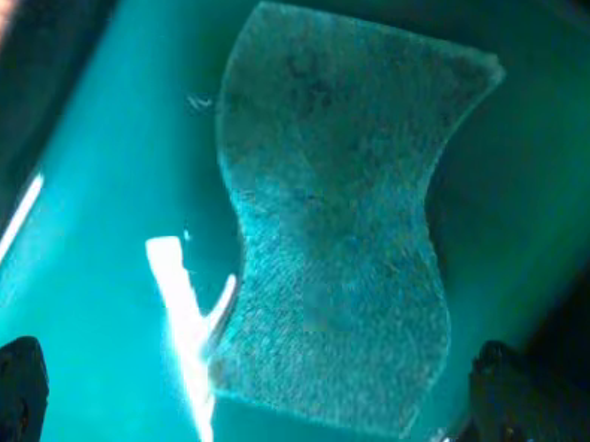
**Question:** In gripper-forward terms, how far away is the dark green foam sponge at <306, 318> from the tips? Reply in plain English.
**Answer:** For the fingertips to be even with the dark green foam sponge at <306, 318>, the arm must advance 47 mm.

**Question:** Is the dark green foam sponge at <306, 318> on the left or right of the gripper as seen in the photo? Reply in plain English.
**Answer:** To center on the dark green foam sponge at <306, 318>, the arm must translate right.

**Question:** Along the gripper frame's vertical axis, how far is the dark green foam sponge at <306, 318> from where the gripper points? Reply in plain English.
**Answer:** In the gripper's frame, the vertical correction needed to align with the dark green foam sponge at <306, 318> is 28 mm down.

